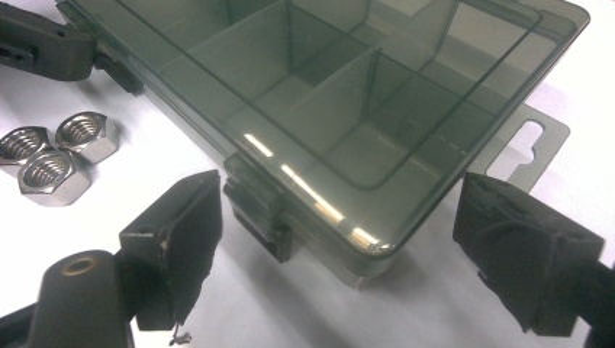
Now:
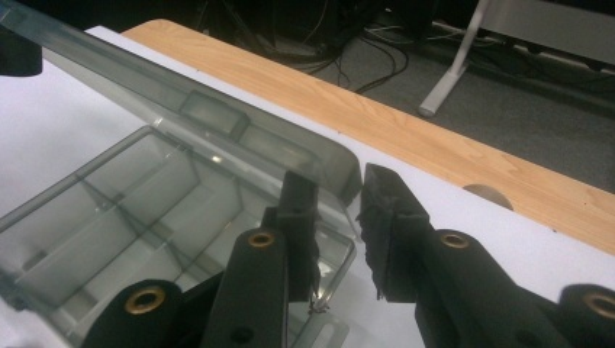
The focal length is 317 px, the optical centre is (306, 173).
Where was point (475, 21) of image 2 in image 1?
out of view
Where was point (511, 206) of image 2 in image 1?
out of view
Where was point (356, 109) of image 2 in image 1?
out of view
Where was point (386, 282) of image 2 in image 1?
on the gripper
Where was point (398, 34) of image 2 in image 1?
out of view
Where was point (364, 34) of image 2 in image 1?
out of view
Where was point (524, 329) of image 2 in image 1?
on the gripper
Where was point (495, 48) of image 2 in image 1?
out of view
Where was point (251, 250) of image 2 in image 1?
on the gripper
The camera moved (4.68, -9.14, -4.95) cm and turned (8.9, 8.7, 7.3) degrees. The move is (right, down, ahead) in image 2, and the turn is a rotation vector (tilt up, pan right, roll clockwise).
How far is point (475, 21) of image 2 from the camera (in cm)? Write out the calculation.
Match in image 1: out of view, so can't triangulate
Depth by eye: about 131.0 cm
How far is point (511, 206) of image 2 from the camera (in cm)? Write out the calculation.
Match in image 1: out of view, so can't triangulate
Depth by eye: about 29.1 cm
